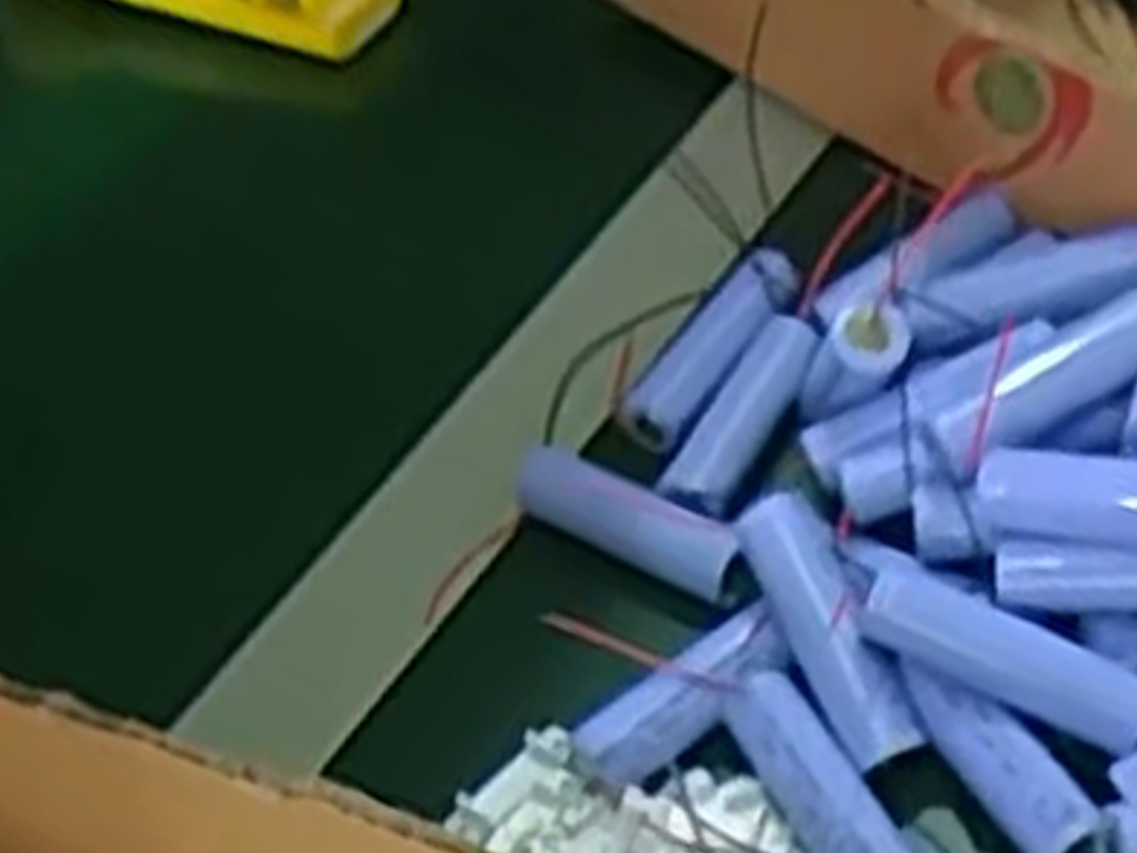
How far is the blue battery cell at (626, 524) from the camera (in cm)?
54.8
